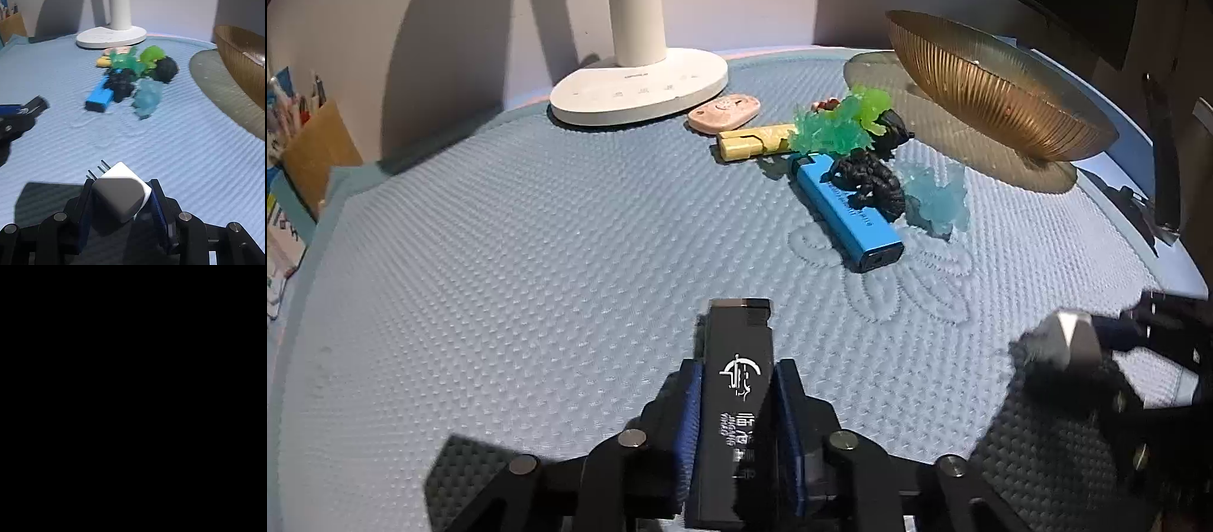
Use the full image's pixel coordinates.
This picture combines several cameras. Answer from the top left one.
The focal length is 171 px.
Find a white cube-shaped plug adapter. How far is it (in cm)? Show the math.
Position in the image: (121, 193)
Opposite edges: (101, 175), (140, 210)
Size in pixels = √((140 - 101)² + (210 - 175)²) = 52 px
True size ≈ 3.2 cm
Depth = focal length × true size / size in pixels = 171 × 3.2 / 52 = 10.5 cm
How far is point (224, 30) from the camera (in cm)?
21.3
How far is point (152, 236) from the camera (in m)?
0.102
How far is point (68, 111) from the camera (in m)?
0.191
